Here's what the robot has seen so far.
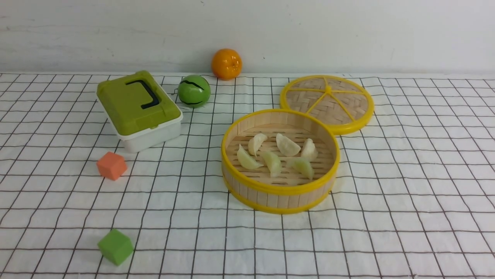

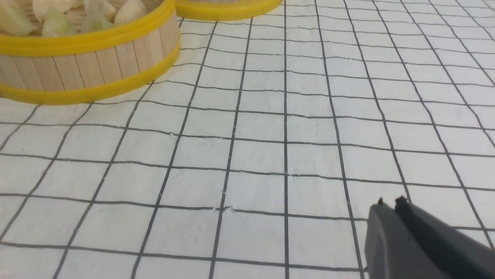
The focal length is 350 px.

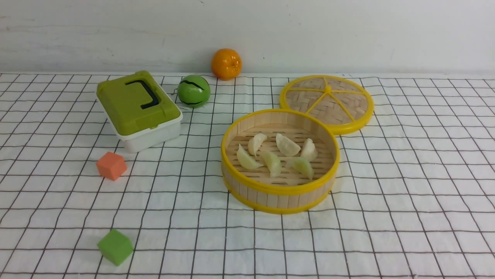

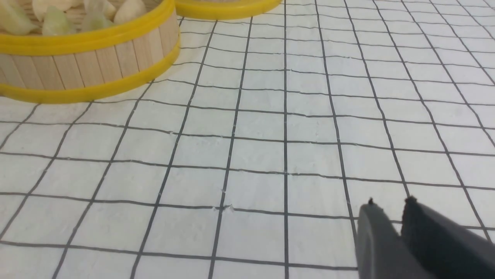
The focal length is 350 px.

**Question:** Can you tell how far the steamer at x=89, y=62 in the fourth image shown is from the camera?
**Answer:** Its depth is about 33.5cm.

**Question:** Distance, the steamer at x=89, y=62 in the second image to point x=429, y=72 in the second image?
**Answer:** The distance is about 37.0cm.

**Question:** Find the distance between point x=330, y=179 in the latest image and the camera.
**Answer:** It's 28.4cm away.

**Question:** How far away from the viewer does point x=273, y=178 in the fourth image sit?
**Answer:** Around 28.3cm.

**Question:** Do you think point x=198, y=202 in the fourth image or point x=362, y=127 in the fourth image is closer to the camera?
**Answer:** Point x=198, y=202 in the fourth image is the nearer one.

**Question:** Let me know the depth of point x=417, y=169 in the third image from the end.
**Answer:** 29.4cm.

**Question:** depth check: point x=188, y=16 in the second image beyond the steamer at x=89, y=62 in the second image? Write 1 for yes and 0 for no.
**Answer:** 1

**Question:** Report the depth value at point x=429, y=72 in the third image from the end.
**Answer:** Close to 41.2cm.

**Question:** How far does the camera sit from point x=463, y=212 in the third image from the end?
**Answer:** That's 26.1cm.

